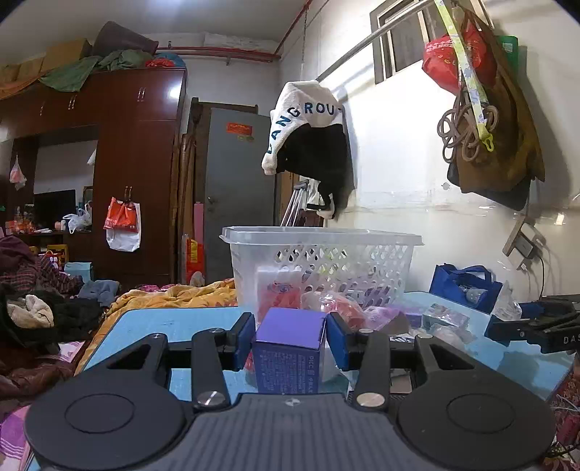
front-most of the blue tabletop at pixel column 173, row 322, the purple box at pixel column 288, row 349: The purple box.
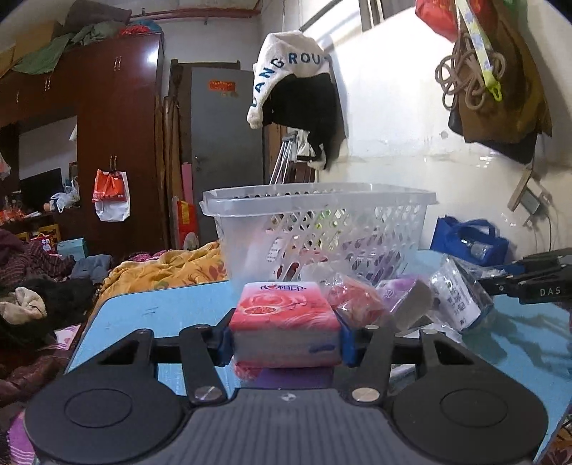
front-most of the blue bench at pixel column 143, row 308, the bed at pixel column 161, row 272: The blue bench.
